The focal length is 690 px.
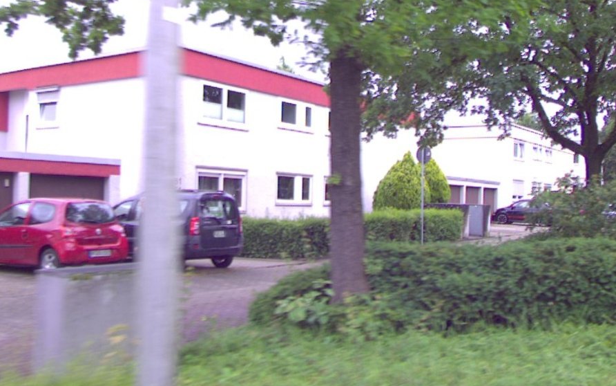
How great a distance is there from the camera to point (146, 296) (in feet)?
36.0

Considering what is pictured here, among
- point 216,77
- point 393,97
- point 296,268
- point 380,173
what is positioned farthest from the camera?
point 380,173

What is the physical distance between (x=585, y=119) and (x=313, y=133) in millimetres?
11752

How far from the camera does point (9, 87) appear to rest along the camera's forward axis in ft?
81.7

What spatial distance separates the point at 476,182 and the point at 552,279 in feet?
111

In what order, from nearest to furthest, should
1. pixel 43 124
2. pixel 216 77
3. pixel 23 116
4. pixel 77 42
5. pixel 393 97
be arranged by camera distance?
1. pixel 77 42
2. pixel 393 97
3. pixel 216 77
4. pixel 43 124
5. pixel 23 116

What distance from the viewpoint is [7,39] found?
329 inches

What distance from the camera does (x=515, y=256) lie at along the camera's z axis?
684 centimetres

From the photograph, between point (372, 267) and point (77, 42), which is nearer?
point (372, 267)

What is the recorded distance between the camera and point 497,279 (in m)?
6.60

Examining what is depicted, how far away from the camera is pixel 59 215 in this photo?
12281 millimetres

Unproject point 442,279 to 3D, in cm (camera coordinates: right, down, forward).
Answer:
(126, 78, 657)

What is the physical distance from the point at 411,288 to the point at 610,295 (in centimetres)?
174

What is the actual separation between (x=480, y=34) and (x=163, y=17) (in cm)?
496

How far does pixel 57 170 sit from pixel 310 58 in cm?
1202

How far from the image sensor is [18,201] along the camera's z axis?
43.0 ft

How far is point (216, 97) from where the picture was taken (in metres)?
24.9

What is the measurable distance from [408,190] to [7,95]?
16.0 m

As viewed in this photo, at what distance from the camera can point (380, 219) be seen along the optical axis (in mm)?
20585

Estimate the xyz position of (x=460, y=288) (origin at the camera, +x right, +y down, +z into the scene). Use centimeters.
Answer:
(139, 84, 638)

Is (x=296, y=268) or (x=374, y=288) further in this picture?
(x=296, y=268)

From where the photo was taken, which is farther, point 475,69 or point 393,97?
point 475,69

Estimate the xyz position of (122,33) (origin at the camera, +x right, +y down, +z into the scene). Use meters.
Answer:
(-3.04, -2.51, 11.01)
